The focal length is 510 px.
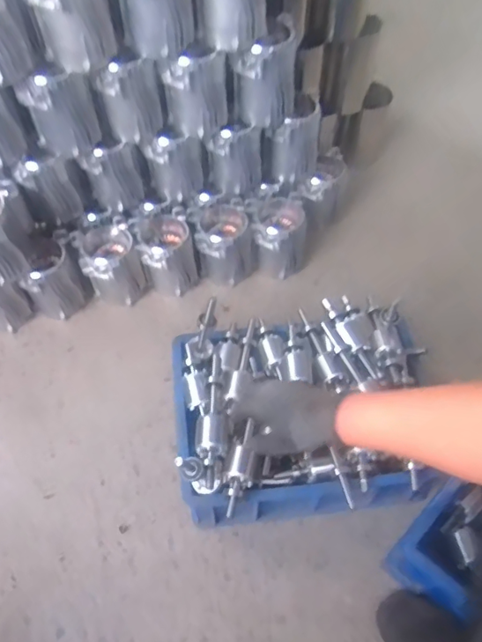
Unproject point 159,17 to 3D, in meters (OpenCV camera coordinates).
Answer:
(-0.118, -0.434, 0.794)

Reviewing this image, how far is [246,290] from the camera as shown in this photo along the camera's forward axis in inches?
44.83

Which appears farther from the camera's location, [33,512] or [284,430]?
[33,512]

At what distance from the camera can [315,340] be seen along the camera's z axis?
2.759 feet

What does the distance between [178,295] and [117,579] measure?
568mm

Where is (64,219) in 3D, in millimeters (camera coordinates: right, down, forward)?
(-345, -195, 1031)

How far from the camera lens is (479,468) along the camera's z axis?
433 mm

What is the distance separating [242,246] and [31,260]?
0.410 meters

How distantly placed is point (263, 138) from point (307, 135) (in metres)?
0.089

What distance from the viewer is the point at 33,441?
89.7 centimetres

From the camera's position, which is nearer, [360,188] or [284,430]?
[284,430]

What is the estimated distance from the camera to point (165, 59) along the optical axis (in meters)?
0.858

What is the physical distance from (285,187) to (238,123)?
157 mm

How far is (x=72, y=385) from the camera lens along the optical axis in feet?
3.165

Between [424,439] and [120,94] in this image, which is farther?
[120,94]

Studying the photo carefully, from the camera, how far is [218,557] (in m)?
0.772

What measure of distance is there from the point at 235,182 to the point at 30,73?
40.0 centimetres

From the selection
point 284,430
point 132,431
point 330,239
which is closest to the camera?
point 284,430

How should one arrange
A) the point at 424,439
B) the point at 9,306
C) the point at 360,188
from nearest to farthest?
the point at 424,439, the point at 9,306, the point at 360,188

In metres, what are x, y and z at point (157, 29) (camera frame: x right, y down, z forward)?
(-0.124, -0.426, 0.810)

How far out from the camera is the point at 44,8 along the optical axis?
0.759 meters

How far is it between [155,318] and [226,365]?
0.297m

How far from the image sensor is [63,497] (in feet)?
2.738
